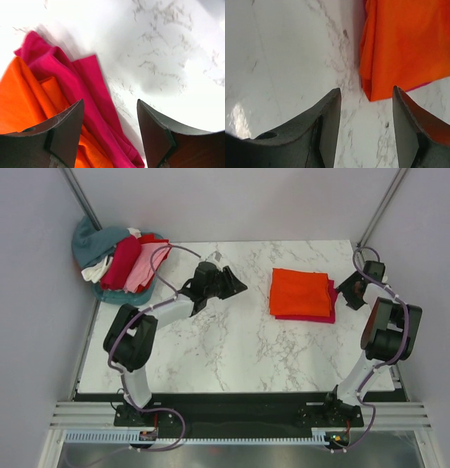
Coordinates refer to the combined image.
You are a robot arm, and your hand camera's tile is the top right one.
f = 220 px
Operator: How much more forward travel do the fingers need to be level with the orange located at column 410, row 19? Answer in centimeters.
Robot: Roughly 17.9 cm ahead of the tips.
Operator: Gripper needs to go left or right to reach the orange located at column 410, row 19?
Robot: Right, judging by the image.
